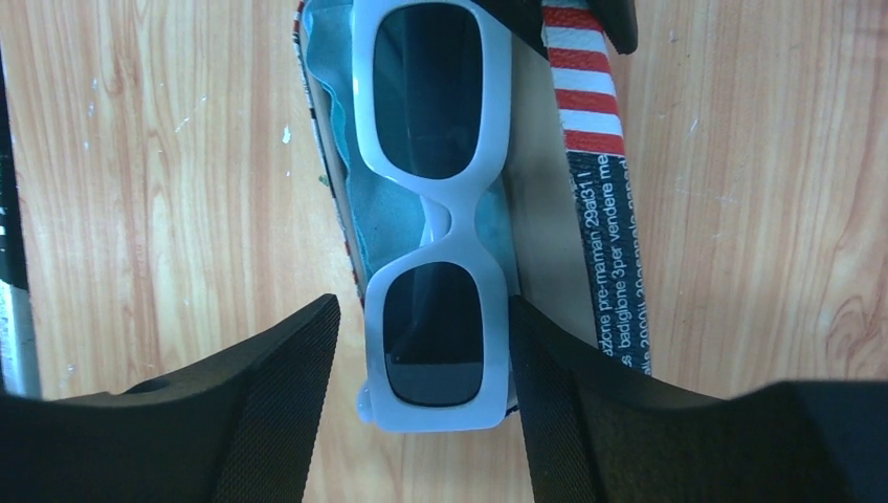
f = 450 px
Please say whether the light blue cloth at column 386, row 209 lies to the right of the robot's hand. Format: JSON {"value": false}
